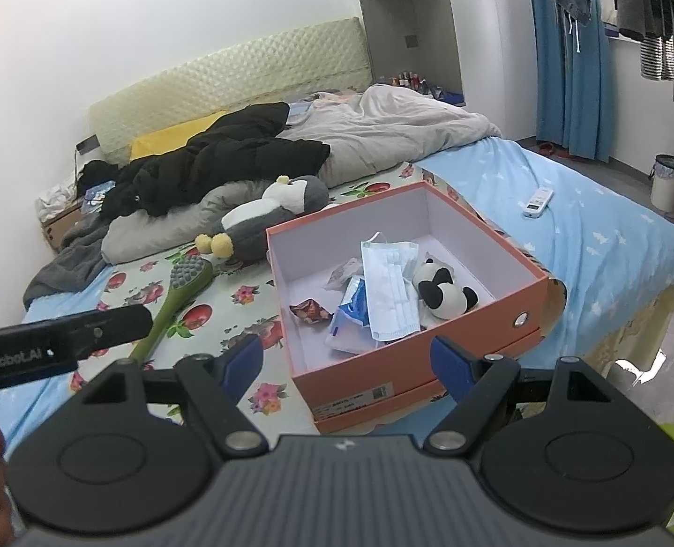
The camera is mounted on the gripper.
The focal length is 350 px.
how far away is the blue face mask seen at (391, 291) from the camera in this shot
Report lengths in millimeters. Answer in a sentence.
It's 493 mm away.

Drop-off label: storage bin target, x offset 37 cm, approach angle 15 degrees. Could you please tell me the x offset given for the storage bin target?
The x offset for the storage bin target is 37 cm.

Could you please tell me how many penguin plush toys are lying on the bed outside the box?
Just one

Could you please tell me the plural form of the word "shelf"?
The plural of "shelf" is "shelves".

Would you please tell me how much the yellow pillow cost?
I'm sorry, but I can't tell the price of the yellow pillow from a photo.

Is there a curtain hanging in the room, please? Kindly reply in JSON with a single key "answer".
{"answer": "yes"}

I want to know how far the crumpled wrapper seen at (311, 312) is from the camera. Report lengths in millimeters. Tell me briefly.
Roughly 538 mm.

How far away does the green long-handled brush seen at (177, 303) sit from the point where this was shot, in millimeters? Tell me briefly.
About 662 mm from the camera.

